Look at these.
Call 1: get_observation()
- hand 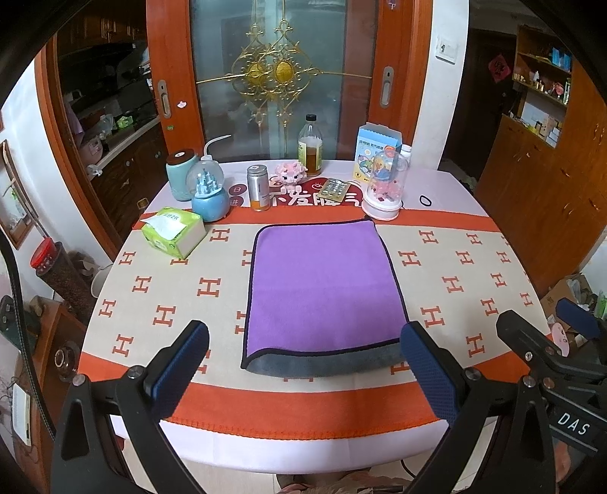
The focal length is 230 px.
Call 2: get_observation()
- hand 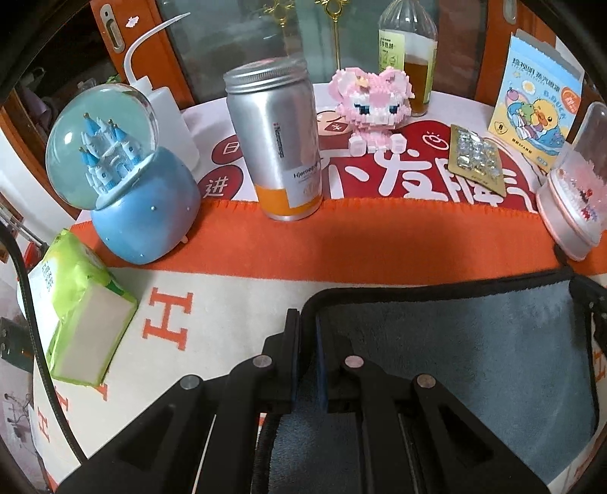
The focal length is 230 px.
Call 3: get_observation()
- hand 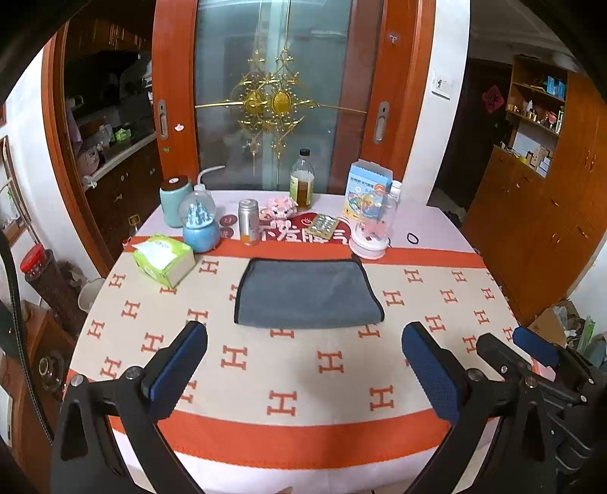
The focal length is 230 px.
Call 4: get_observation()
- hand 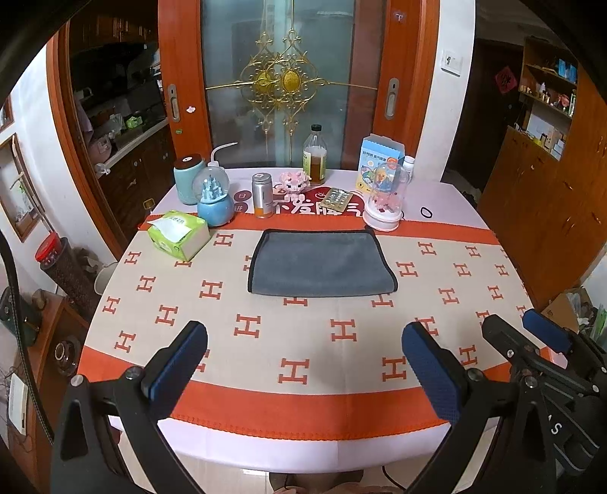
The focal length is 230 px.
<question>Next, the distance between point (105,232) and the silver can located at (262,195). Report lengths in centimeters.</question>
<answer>117.3 centimetres</answer>
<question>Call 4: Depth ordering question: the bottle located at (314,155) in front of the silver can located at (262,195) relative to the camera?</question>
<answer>No</answer>
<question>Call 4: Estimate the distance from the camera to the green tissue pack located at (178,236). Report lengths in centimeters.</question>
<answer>46.9 centimetres</answer>
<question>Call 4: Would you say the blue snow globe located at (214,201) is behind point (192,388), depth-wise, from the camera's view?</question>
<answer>Yes</answer>
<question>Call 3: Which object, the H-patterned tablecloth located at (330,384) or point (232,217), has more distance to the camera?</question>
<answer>Point (232,217)</answer>
